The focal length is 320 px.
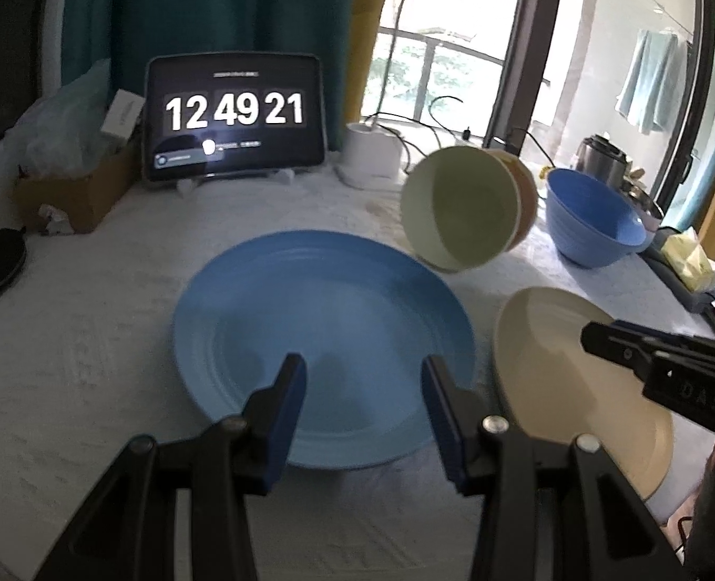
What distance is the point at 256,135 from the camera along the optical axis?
368mm

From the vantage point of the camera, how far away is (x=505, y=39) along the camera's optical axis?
1535mm

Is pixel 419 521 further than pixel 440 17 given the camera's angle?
No

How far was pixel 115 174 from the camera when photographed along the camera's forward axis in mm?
273

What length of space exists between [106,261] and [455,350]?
304mm

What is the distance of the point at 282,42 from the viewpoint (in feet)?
1.139

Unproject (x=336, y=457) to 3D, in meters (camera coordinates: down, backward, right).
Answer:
(0.079, -0.139, -0.010)

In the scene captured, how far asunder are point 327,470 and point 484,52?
2.398 m

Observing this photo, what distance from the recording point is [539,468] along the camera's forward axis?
63 mm

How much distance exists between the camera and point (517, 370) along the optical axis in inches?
8.18

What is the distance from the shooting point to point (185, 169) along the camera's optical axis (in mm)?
333

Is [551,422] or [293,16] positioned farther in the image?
[293,16]

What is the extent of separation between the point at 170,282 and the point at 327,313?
13.1cm

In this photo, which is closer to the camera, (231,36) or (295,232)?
(295,232)

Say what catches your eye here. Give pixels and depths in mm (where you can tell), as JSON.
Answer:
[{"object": "blue plate", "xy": [321, 344], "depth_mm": 210}, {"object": "cardboard box", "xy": [74, 191]}]

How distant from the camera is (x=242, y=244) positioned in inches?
9.23

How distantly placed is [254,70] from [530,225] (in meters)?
0.392

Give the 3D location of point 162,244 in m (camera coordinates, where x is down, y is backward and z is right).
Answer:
(-0.042, -0.260, -0.183)
